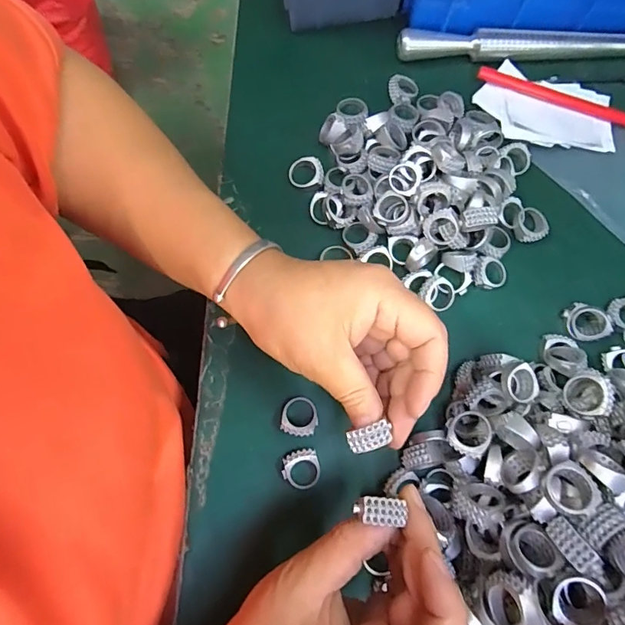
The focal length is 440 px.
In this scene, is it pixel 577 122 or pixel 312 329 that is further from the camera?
pixel 577 122

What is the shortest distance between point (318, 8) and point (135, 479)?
34.0cm

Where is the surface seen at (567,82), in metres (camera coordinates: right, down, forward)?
(0.203, -0.183, 0.331)

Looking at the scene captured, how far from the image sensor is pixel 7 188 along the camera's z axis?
0.570ft

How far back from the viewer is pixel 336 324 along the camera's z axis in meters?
0.207

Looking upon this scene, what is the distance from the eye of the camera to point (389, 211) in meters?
0.300

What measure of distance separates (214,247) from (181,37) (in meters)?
1.352

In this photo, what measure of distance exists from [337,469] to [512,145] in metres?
0.262

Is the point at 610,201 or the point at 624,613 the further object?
the point at 610,201

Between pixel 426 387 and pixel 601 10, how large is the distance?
32.6 cm

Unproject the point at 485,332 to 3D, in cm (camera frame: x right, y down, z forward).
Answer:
(11.9, 1.3, 29.7)

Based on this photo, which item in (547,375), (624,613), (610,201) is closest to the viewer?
(624,613)

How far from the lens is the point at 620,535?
202 millimetres

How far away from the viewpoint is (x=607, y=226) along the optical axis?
0.314 metres

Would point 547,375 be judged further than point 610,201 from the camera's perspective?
No

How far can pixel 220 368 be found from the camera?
0.963ft

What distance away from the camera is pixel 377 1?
1.058ft

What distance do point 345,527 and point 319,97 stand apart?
29.9cm

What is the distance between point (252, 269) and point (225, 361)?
0.313ft

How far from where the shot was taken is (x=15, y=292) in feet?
0.554

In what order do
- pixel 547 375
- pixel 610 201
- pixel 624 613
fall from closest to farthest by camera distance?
pixel 624 613 → pixel 547 375 → pixel 610 201

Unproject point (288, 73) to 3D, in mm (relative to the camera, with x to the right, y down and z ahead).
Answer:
(-20, -196, 348)

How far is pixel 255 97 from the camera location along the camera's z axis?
342 mm
